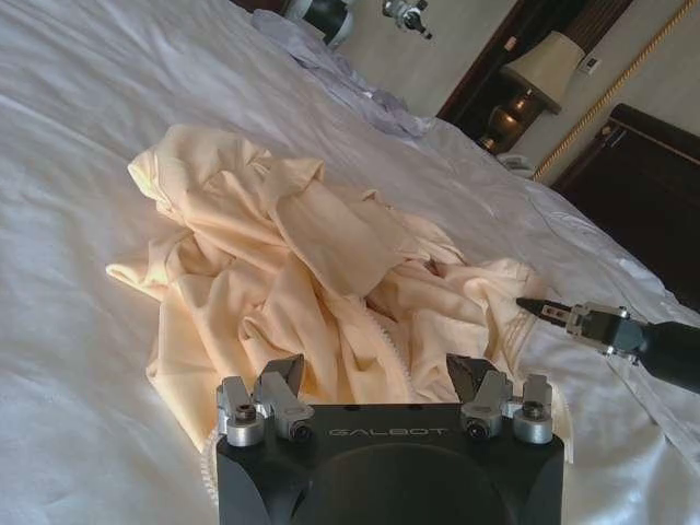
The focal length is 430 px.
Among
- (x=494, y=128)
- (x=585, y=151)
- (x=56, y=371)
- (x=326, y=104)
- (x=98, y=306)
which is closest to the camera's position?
(x=56, y=371)

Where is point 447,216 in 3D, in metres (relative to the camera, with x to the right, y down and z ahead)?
(0.190, -0.104, 0.860)

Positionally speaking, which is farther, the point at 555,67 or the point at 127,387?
the point at 555,67

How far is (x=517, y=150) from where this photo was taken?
2.788m

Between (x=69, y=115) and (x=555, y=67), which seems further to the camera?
(x=555, y=67)

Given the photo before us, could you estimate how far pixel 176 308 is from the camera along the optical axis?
254 millimetres

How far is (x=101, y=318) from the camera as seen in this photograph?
24.6 cm

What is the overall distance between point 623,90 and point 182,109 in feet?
8.229

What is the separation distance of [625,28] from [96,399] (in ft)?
10.129

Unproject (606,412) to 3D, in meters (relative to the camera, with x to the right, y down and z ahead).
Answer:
(0.333, 0.190, 0.561)

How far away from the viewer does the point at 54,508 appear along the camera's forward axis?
0.564ft

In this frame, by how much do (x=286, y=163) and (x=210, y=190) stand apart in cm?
9.8

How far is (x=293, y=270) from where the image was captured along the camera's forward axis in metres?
0.278

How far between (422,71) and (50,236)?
382.1cm

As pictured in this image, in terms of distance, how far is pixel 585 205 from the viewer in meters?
2.157

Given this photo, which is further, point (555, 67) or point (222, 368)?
point (555, 67)

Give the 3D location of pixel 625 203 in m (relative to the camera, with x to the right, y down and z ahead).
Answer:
(1.262, -0.297, 1.983)

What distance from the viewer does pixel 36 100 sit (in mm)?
349

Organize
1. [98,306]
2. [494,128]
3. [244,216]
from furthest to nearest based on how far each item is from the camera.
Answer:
[494,128] > [244,216] > [98,306]

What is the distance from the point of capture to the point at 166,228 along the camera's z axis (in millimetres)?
334

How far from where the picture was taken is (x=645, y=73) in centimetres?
218.6

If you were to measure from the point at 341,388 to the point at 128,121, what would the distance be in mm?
338

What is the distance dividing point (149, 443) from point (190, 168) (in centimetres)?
18.8
